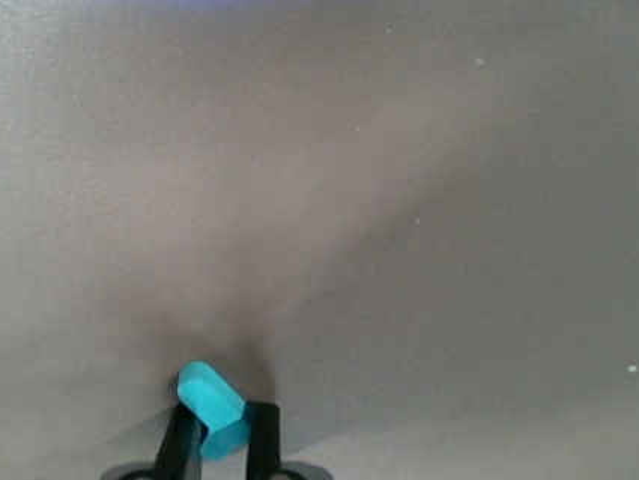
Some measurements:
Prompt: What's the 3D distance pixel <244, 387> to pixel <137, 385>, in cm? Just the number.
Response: 2.8

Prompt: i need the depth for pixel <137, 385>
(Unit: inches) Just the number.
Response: 5.9

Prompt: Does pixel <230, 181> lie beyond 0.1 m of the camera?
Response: Yes.

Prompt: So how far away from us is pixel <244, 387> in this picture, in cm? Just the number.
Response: 15.4

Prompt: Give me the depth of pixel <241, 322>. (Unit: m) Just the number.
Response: 0.146

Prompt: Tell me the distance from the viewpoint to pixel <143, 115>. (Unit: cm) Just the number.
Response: 12.4

